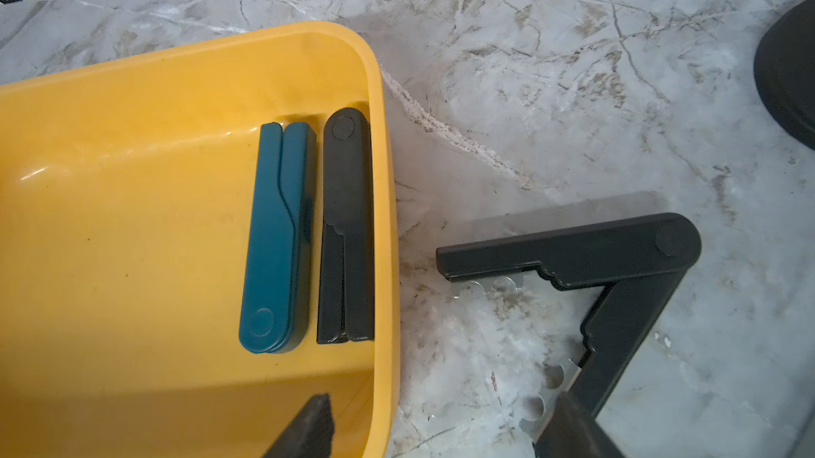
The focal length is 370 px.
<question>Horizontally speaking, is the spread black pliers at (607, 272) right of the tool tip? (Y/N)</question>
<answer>Y</answer>
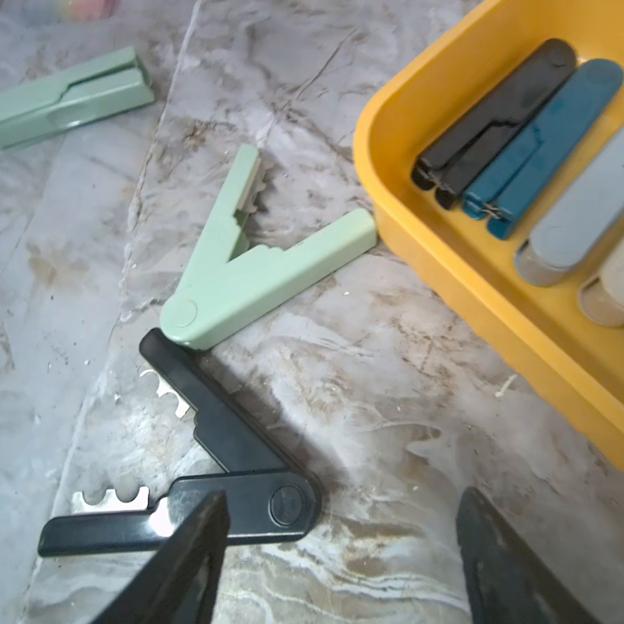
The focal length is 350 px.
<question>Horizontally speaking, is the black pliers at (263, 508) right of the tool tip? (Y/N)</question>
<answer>N</answer>
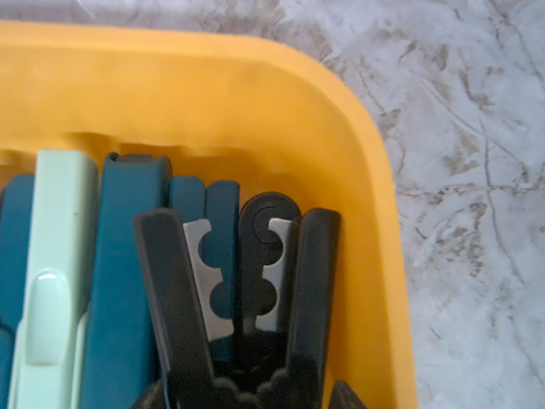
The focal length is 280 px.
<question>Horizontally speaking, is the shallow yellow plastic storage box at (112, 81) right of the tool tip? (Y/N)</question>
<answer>N</answer>
